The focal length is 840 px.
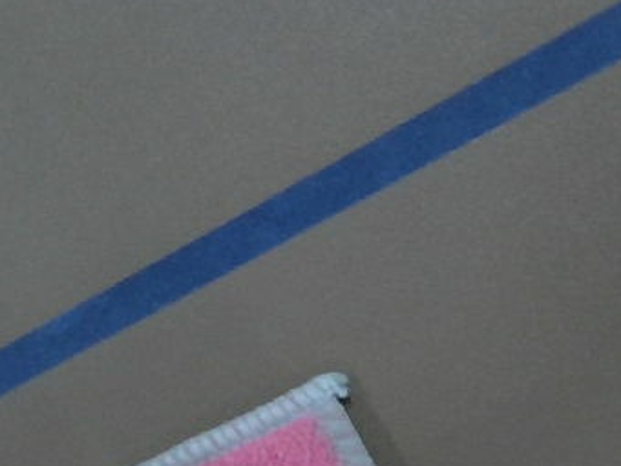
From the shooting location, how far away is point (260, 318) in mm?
185

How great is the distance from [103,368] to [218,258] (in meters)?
0.04

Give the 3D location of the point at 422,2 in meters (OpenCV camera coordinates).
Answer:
(0.023, -0.048, 0.179)

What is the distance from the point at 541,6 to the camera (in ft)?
0.57

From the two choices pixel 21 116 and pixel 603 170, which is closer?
pixel 603 170

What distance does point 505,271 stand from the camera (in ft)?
0.57

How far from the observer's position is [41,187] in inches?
7.78

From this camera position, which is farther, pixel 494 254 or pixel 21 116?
pixel 21 116

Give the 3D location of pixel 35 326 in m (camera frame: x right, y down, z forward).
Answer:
(-0.065, 0.022, 0.197)

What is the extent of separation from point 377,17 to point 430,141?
0.094 feet

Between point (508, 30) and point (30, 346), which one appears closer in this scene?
point (508, 30)

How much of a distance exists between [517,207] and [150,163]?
0.08 m

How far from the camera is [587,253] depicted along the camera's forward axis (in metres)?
0.17

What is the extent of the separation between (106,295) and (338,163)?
6.2 centimetres

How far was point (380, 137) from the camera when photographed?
18.0 cm

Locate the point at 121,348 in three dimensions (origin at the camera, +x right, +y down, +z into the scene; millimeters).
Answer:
(-44, 27, 192)

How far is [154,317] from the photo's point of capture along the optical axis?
19.1cm

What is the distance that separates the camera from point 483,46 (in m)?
0.18

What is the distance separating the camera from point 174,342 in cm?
19.0

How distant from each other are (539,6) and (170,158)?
0.277ft

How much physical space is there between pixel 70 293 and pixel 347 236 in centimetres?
6.7
